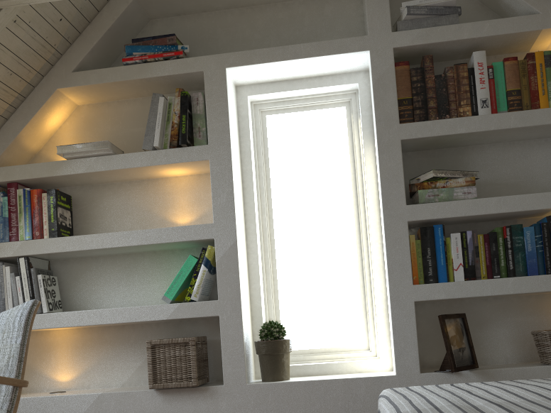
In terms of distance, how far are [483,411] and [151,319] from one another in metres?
1.60

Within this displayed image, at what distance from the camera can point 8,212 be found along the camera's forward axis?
2776 mm

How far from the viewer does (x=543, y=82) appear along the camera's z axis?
2.55 m

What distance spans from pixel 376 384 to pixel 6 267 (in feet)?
5.43

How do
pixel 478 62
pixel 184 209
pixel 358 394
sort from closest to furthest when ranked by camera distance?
pixel 358 394 < pixel 478 62 < pixel 184 209

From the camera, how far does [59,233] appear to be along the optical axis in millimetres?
2753

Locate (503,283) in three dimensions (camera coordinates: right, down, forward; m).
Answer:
(0.89, 0.30, 2.40)

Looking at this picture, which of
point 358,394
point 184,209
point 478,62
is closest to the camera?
point 358,394

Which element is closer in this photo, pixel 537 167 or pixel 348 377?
pixel 348 377

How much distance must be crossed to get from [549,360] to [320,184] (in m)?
1.25

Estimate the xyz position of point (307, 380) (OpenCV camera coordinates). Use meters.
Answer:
(0.13, 0.70, 2.46)

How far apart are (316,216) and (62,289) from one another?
3.99 ft

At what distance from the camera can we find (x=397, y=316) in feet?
7.99

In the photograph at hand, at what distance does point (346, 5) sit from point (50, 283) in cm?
180

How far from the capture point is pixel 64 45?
2809 millimetres

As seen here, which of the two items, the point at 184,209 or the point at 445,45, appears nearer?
the point at 445,45

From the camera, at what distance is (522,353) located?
2530mm

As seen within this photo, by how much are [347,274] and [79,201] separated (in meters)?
1.28

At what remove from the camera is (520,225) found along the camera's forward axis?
97.7 inches

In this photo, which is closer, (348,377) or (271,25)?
(348,377)

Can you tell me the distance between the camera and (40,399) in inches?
101

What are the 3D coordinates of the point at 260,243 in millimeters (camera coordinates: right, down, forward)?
(-69, 167, 2844)

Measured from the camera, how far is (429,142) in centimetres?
263
